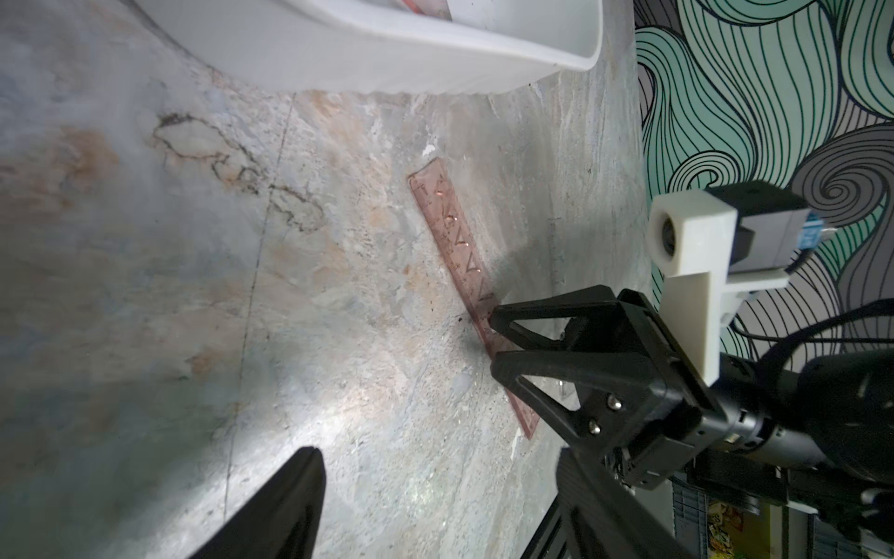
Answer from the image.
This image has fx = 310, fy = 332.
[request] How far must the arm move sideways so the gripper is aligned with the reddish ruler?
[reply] Left: 0.006 metres.
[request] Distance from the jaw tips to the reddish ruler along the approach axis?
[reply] 0.122 metres.
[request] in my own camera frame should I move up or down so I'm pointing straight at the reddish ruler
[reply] Up.
